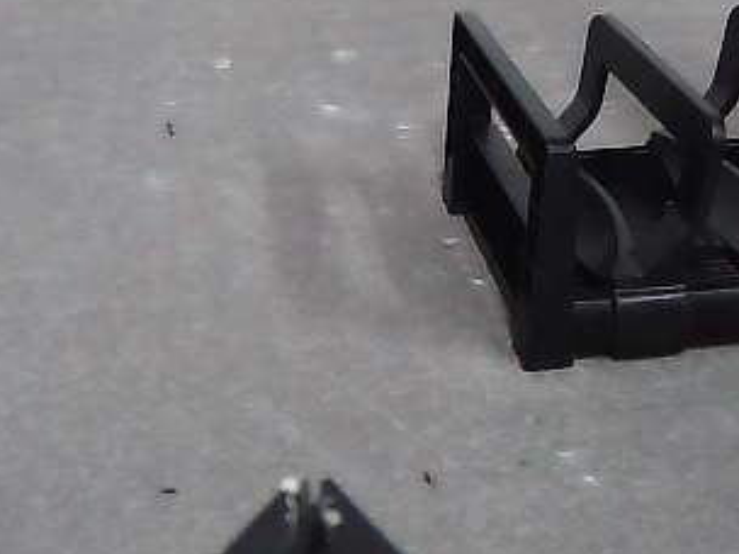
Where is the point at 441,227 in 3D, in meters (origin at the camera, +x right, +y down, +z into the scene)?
(0.028, -0.020, 0.437)

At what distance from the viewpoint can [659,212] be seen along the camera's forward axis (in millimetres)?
423

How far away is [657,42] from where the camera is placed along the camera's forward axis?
61.6cm

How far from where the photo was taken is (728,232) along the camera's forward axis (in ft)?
1.303

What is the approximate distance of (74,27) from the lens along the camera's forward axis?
2.071ft

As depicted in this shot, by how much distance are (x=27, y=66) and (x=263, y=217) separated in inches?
8.41

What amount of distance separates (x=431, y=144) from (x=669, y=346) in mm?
176

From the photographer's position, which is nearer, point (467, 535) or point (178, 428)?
point (467, 535)

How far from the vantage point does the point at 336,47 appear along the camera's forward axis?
0.606 metres

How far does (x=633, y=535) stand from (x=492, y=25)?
1.321 ft

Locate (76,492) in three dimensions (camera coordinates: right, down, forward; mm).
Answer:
(-82, 60, 304)

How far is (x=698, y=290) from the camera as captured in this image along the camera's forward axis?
361mm

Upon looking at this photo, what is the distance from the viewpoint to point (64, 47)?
604 mm

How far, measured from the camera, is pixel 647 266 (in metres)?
0.364

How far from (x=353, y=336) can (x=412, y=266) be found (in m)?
0.051

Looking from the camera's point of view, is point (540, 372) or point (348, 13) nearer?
point (540, 372)

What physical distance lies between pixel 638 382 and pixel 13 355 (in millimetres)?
202

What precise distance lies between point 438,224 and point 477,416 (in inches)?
4.78

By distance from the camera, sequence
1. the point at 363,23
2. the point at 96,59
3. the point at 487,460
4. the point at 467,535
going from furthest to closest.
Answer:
the point at 363,23
the point at 96,59
the point at 487,460
the point at 467,535

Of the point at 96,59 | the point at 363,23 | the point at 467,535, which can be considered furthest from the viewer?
the point at 363,23

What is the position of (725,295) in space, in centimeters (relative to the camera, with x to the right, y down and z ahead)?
(11.4, 0.6, 36.2)

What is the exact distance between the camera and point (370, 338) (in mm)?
370

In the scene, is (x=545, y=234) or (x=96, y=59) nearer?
(x=545, y=234)
